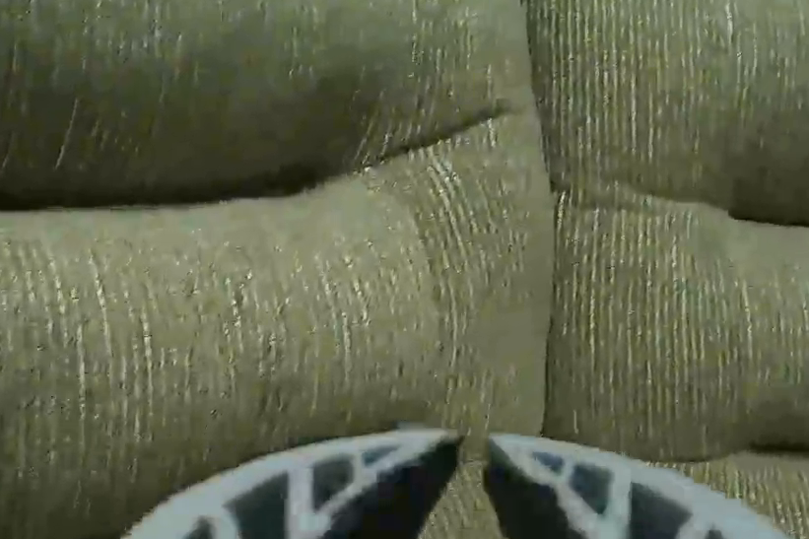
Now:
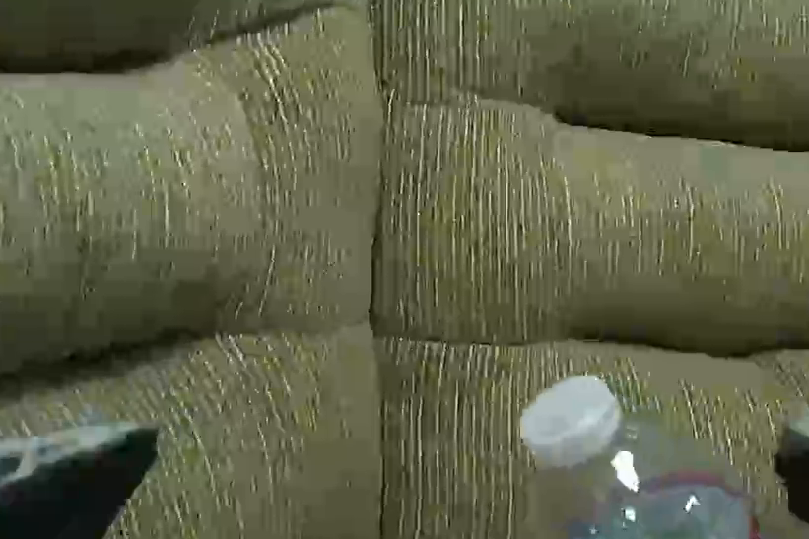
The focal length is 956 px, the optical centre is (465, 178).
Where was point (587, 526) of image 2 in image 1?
moved
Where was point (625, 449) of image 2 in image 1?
moved
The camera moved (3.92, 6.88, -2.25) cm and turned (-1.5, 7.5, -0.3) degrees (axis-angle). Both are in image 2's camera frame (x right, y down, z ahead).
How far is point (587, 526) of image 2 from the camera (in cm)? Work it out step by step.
Same point in image 1: it moved, so can't triangulate
Estimated depth: about 25.3 cm
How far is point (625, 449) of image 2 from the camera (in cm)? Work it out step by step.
Same point in image 1: it moved, so can't triangulate
Estimated depth: about 25.7 cm
